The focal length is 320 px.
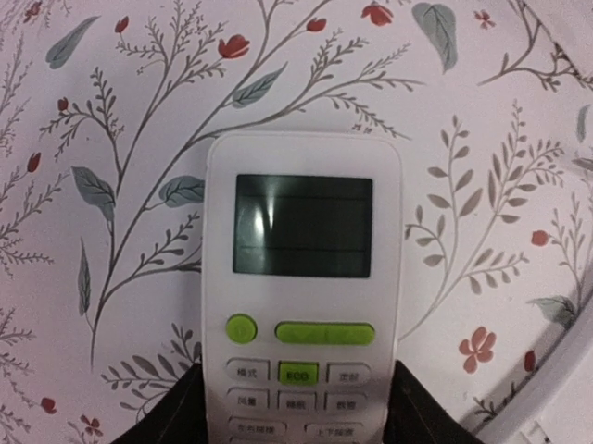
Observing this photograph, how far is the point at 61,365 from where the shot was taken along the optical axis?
0.322ft

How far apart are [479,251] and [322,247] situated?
5.8cm

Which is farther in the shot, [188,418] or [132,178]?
[132,178]

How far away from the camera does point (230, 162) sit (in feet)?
0.275

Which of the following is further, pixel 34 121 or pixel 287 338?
pixel 34 121

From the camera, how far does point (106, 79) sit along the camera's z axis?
10.2 cm

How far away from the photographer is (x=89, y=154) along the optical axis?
0.332ft

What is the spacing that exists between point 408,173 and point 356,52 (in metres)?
0.047

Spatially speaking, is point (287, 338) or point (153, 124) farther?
point (153, 124)

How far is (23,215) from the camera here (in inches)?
3.99

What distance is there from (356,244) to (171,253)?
0.059 m

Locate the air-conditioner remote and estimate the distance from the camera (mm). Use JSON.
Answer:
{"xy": [300, 268], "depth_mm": 81}

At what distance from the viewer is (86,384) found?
98 mm

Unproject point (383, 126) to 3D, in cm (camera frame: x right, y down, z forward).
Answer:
(2.9, -3.0, 9.8)

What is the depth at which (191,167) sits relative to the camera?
10.0 centimetres

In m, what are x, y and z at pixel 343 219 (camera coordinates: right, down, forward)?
(0.013, 0.000, 0.082)

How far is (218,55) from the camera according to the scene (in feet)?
0.332

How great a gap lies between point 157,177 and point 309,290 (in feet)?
0.206
